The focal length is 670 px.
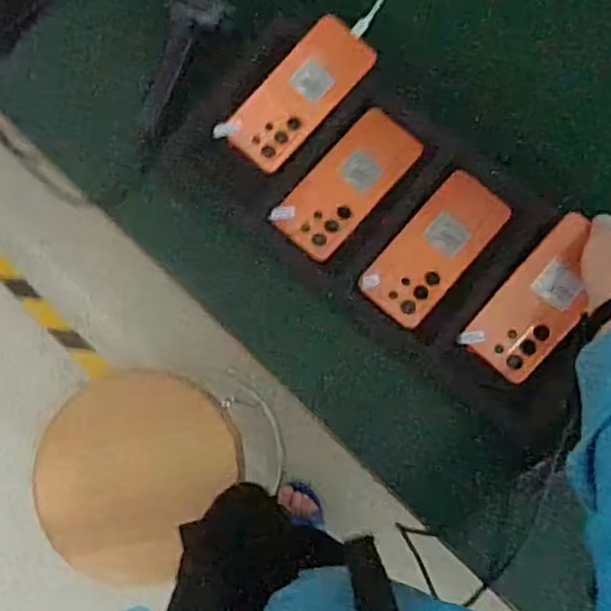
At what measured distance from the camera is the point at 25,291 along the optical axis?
1.41 meters

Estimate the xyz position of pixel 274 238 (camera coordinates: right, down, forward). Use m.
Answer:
(-0.032, -0.071, 0.708)

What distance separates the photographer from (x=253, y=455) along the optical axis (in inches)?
53.45

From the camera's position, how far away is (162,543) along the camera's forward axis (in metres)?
0.94

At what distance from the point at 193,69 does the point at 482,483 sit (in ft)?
1.73

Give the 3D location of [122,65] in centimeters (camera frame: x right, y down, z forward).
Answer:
(-20.2, -26.5, 73.3)

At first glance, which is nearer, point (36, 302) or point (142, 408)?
point (142, 408)

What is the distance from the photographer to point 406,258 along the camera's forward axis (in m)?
0.69

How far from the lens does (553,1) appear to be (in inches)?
26.53

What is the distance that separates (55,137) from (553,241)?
541mm

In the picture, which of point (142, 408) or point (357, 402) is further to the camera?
point (142, 408)

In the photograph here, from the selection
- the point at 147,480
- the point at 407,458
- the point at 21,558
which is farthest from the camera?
the point at 21,558

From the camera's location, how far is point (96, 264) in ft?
4.50

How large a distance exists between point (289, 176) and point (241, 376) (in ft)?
2.43

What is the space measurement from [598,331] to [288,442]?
0.89 meters

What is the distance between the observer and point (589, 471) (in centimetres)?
47.7

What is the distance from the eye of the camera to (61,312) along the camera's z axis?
138.8 centimetres

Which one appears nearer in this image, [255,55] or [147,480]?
[255,55]

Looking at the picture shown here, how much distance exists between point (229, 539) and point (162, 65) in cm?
52.7

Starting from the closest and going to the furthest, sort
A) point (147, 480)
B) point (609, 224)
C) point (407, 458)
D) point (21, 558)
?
point (609, 224) → point (407, 458) → point (147, 480) → point (21, 558)

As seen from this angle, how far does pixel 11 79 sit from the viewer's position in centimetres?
74.1

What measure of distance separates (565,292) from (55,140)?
561 millimetres

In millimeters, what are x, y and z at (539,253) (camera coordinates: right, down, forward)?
(234, -52, 671)
